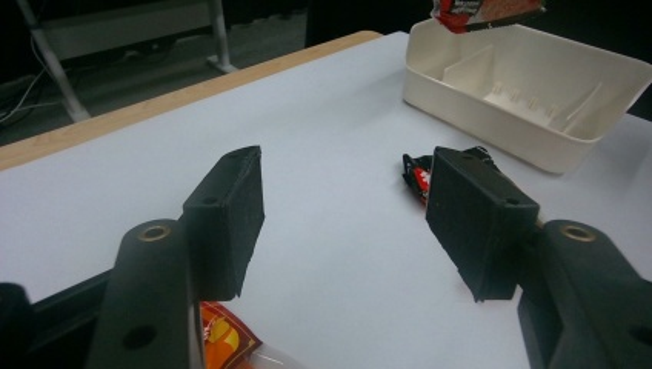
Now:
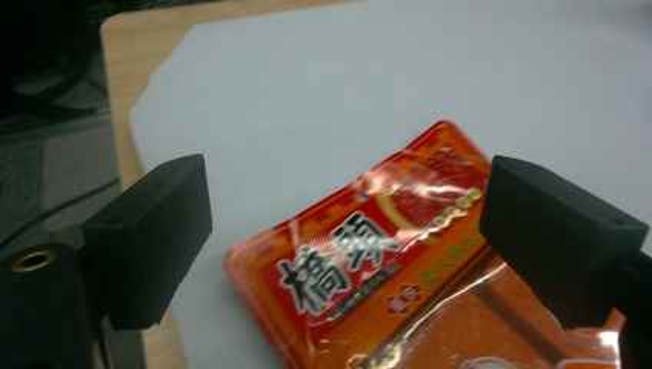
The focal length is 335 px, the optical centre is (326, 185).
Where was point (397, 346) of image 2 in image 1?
out of view
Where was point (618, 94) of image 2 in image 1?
[365, 171]
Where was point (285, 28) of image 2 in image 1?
[11, 189]
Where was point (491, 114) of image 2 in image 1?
hidden
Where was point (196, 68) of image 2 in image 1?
out of view
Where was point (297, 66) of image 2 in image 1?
[13, 239]
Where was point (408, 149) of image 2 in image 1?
hidden
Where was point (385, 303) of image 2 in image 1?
out of view
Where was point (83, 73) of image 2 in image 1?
out of view
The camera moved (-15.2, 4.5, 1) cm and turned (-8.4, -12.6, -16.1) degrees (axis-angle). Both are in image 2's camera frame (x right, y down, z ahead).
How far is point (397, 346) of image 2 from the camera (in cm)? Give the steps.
Same point in image 1: out of view, so can't triangulate
Estimated depth ≈ 14.9 cm
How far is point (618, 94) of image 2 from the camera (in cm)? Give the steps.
Same point in image 1: (365, 171)
Lens distortion: small
With the camera's turn undone = (365, 171) rotated by (8.4, 12.6, 16.1) degrees = (453, 143)
Shift in x = 453 - 618 = -165 px
Pixels from centre = 453 - 326 = 127 px
Depth = (focal length · move right - pixels from centre · move ahead) / shift = (335 · (-15.2) - 127 · 1) / (-165) = (-5092 - 127) / (-165) = -5219 / (-165) = 31.6 cm
